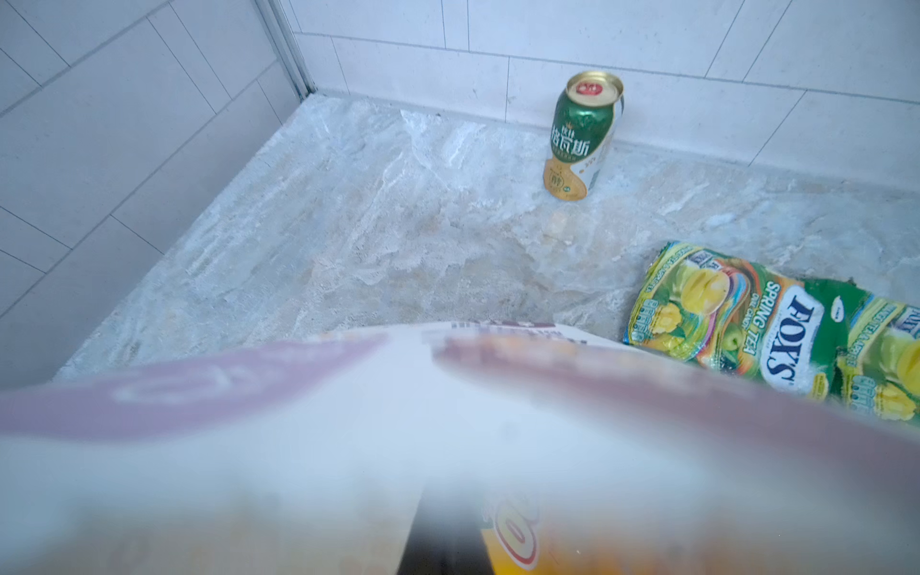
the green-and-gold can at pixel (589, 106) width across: 6 centimetres.
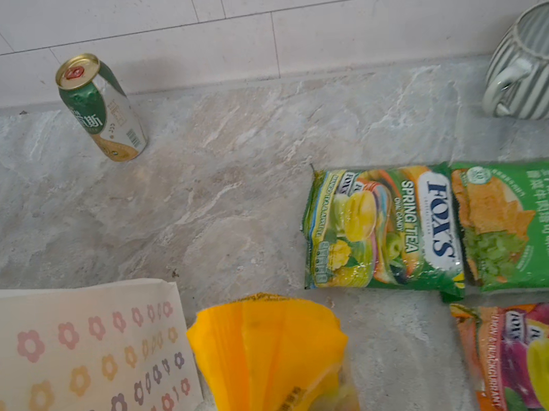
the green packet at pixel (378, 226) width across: 14 centimetres.
